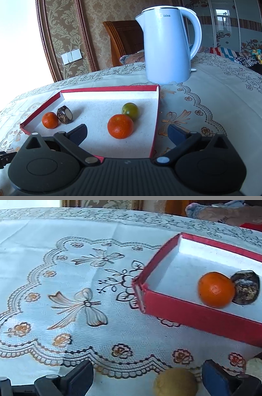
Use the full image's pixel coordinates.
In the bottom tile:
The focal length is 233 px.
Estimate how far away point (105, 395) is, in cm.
15.8
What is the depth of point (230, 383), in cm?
10.2
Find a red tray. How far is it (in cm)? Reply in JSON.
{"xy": [243, 324], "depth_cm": 20.3}
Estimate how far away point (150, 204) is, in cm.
115.1
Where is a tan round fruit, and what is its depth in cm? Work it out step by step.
Location: (175, 387)
Opposite edges: (154, 394), (197, 380)
Size in pixels = sqrt((197 - 154)^2 + (394 - 380)^2) = 45 px
True size: about 3.1 cm
Depth = focal length * true size / size in pixels = 233 * 3.1 / 45 = 16.1 cm
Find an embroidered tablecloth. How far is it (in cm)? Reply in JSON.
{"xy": [27, 294], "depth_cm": 24.0}
